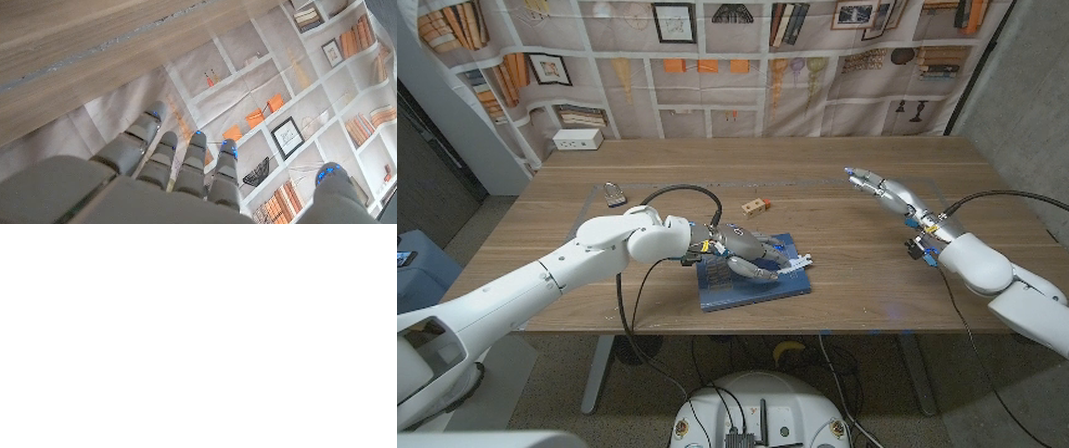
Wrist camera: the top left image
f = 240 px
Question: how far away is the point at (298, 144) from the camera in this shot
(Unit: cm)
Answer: 75.7 cm

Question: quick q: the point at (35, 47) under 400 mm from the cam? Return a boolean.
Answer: True

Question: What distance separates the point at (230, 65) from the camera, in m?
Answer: 0.718 m

